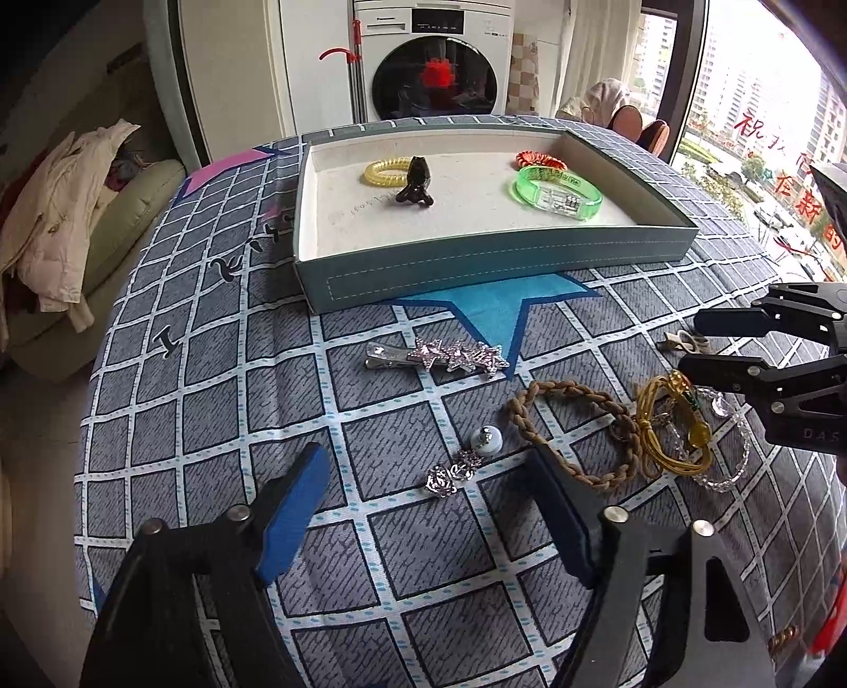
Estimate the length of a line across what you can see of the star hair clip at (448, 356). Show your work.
True size ≈ 6.2 cm
Opposite edges: (366, 352), (505, 360)
Size in pixels = √((505 - 366)² + (360 - 352)²) = 139 px
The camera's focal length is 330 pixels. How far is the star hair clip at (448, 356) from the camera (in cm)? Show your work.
Depth = focal length × true size / size in pixels = 330 × 6.2 / 139 = 14.7 cm
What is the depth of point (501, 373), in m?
0.145
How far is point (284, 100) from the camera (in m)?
0.736
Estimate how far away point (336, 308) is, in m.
0.162
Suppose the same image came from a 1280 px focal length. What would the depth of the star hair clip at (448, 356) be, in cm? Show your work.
Depth = focal length × true size / size in pixels = 1280 × 6.2 / 139 = 57.1 cm
